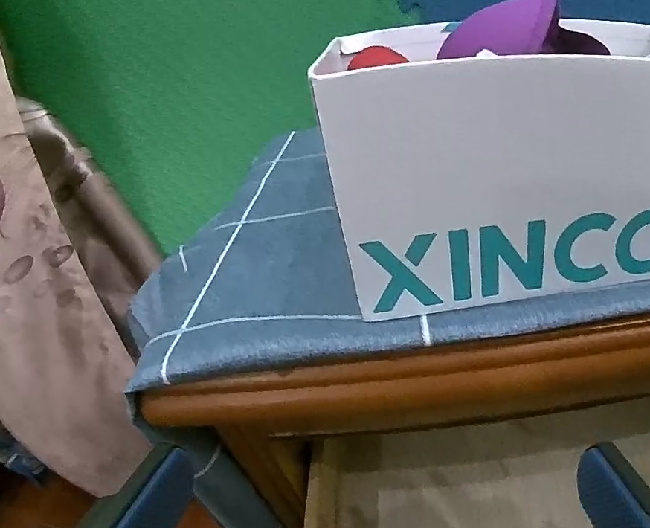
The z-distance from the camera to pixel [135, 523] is 7.9 centimetres.
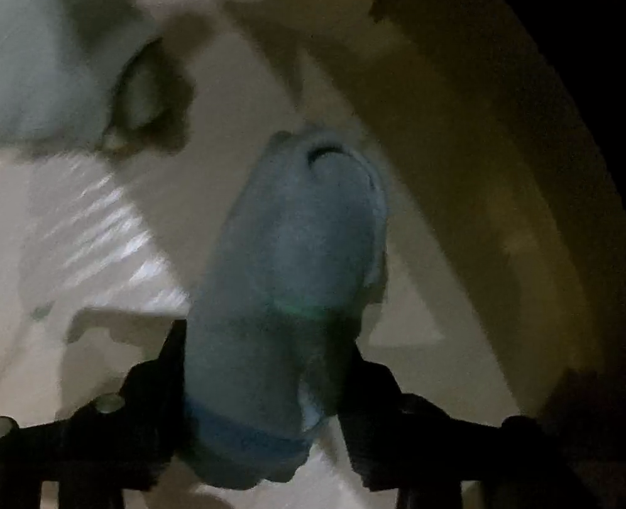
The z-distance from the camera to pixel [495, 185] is 18.6 centimetres.
